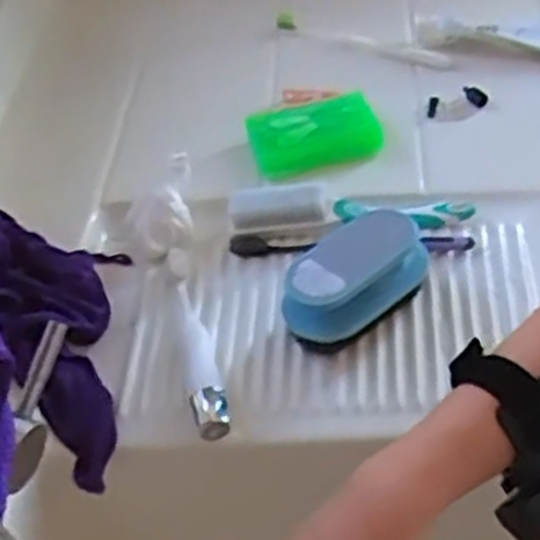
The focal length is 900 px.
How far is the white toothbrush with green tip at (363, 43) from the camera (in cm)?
87.0
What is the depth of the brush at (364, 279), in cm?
61.7
